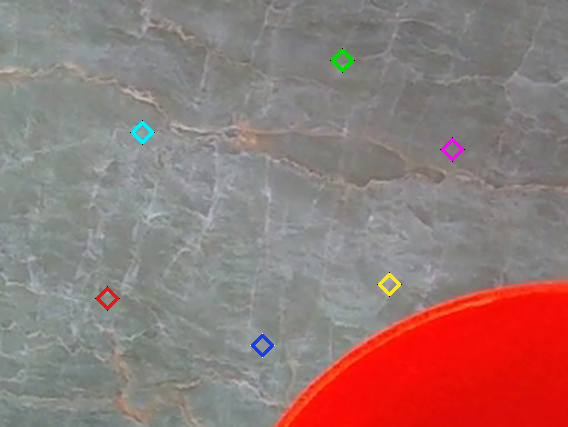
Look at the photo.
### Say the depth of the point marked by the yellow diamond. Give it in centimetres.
24.4cm

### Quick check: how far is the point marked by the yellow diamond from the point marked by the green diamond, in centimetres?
8.0cm

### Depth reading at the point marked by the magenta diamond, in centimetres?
24.7cm

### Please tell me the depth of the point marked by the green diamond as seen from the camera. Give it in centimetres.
25.9cm

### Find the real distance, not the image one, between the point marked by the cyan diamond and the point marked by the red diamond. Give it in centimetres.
6.0cm

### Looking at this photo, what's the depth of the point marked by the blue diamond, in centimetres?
25.0cm

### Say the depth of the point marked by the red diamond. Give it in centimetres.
26.3cm

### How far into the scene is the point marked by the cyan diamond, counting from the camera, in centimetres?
27.0cm

